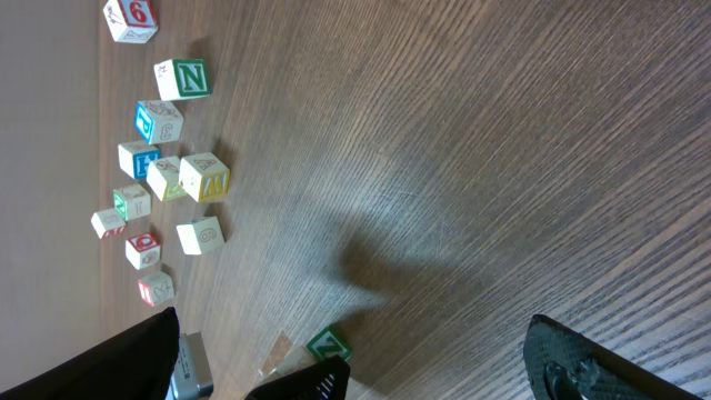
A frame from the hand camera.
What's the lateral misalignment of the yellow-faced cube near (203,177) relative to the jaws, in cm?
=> 12.7 centimetres to the left
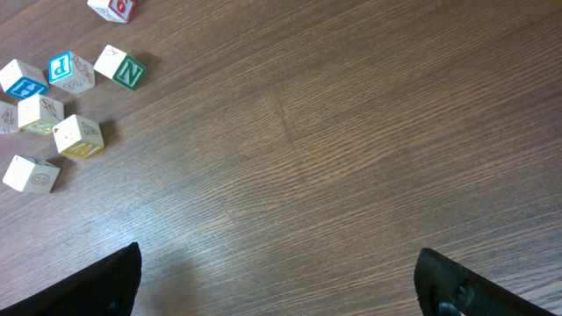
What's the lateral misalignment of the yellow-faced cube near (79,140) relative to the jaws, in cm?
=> 19.5 centimetres to the left
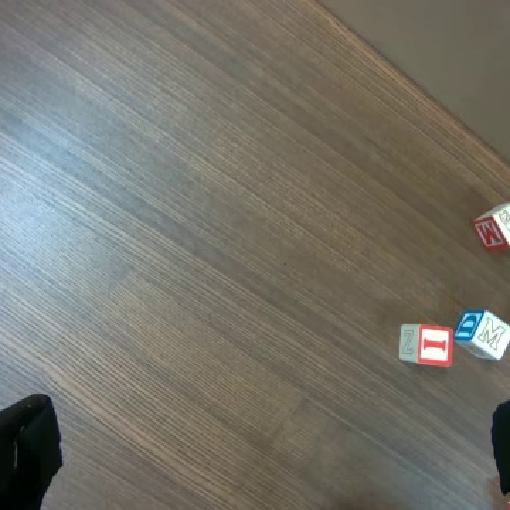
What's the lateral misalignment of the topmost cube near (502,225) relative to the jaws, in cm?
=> 18.1 centimetres to the right
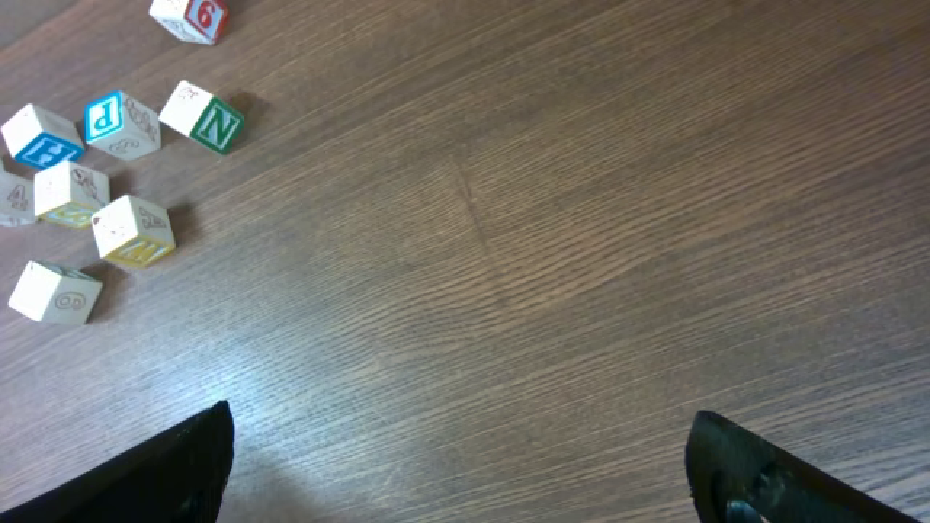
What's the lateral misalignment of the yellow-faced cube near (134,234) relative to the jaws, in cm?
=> 19.4 centimetres to the left
